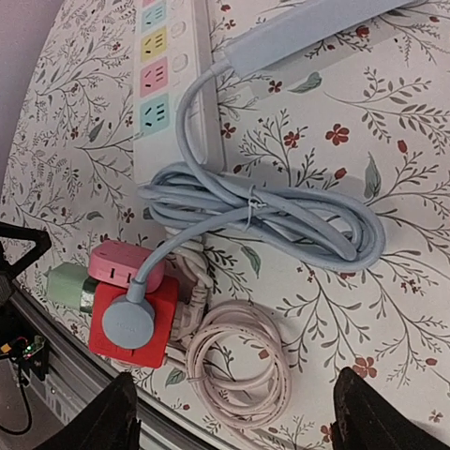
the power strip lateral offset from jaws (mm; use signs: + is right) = -54
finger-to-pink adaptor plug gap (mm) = 149
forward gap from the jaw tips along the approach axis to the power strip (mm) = 241
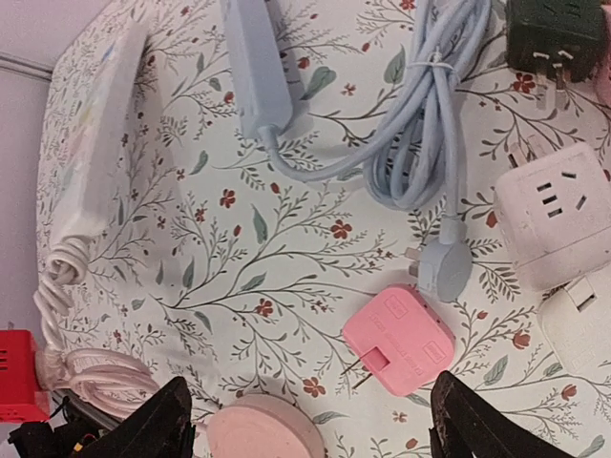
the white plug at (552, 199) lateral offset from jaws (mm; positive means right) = 108
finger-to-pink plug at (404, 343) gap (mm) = 112
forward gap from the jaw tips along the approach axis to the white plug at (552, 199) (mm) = 47
